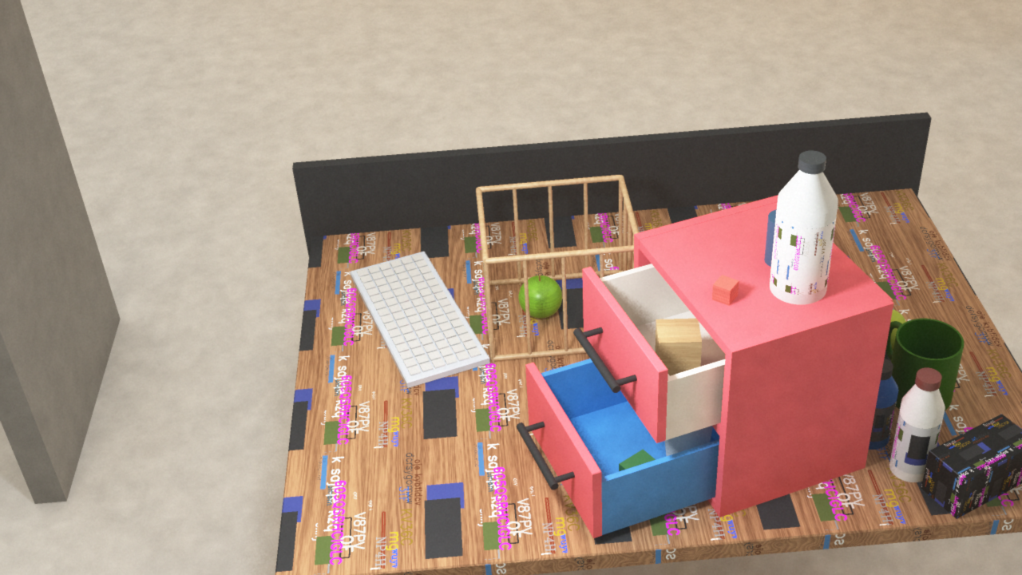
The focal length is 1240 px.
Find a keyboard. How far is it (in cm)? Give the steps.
Location: (418, 319)
Opposite edges: (382, 336), (454, 300)
Size in pixels = sqrt((454 - 382)^2 + (336 - 300)^2) = 80 px
Real size ≈ 13.1 cm
Depth = focal length * real size / size in pixels = 1240 * 13.1 / 80 = 203.1 cm
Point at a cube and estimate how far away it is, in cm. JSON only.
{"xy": [725, 290], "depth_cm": 148.0}
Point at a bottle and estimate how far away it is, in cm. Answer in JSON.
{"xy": [917, 426], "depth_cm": 156.3}
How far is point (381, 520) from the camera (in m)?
1.617
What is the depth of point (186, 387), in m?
2.780
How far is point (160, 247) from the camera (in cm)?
322.2
